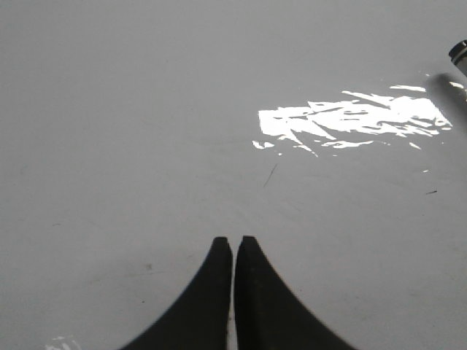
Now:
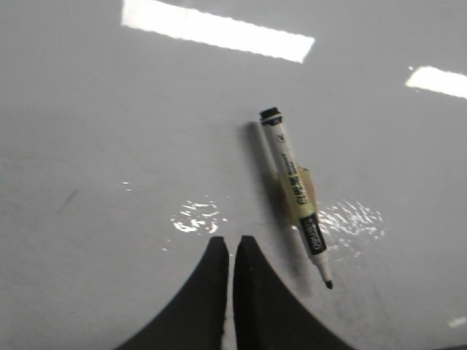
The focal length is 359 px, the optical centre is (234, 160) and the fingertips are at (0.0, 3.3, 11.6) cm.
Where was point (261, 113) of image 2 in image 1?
[449, 53]
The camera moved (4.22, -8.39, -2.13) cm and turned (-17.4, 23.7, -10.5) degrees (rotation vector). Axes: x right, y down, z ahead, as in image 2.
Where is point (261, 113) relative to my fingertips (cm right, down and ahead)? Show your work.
Match in image 1: (449, 53)
Lens distortion: small
Without the rotation = (449, 53) rotated by (17.4, -23.7, 10.5) degrees = (317, -24)
Shift in y = -24 − 113 = -137 px
Pixels from centre = -24 − 160 = -184 px
Depth = (focal length × move down − pixels from centre × move ahead) ÷ shift = (359 × (-8.39) − (-184) × (-2.13)) ÷ (-137) = (-3012.01 − 391.92) ÷ (-137) = -3403.93 ÷ (-137) = 24.8 cm
Right of the camera = (x − centre x) × depth ÷ focal length = (261 − 234) × 24.8 ÷ 359 = 1.9 cm
Down from the camera = (y − centre y) × depth ÷ focal length = (113 − 160) × 24.8 ÷ 359 = -3.2 cm
Offset = (right, down, depth) − fingertips = (1.9, -3.2, 24.8) − (0.0, 3.3, 11.6) = (1.9, -6.5, 13.2) cm
Between the fingers? no
